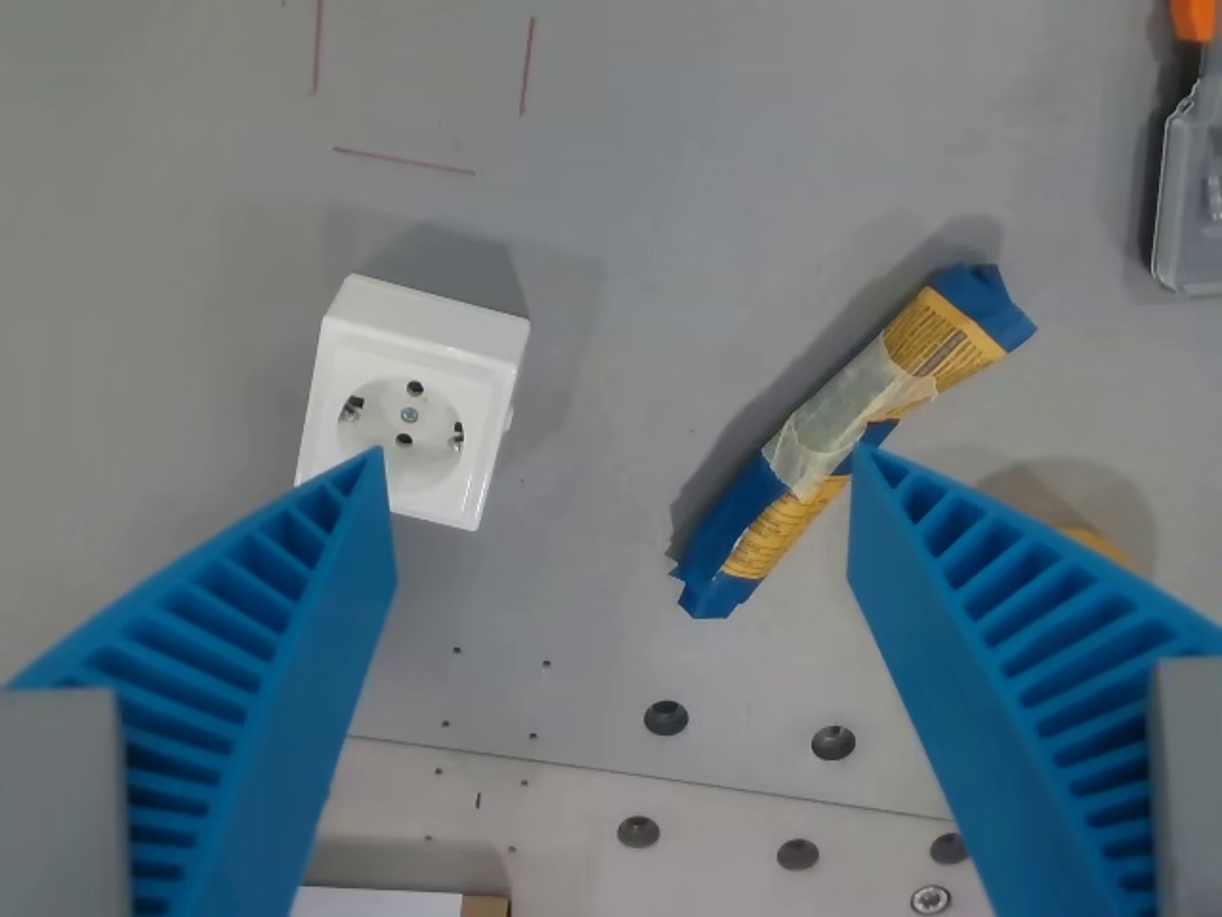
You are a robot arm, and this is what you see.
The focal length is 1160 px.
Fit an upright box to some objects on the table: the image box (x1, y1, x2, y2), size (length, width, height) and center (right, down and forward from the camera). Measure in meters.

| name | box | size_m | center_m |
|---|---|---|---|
| white power socket | [296, 275, 529, 529] | [0.062, 0.060, 0.051] | [-0.064, -0.021, 0.383] |
| blue and yellow packet | [672, 266, 1037, 619] | [0.149, 0.031, 0.038] | [0.074, -0.006, 0.397] |

